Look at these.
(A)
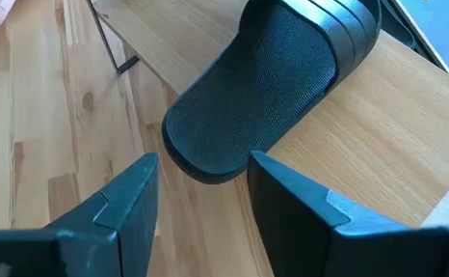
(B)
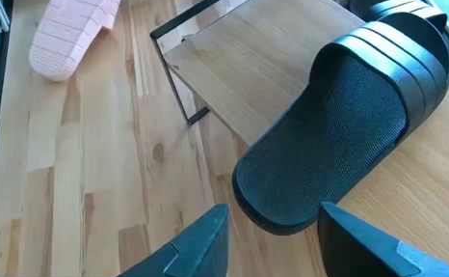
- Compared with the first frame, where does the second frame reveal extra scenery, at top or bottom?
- Top
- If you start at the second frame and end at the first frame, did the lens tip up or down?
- Down
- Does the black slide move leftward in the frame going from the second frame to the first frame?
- Yes
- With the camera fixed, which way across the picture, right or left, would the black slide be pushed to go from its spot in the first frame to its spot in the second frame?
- Right
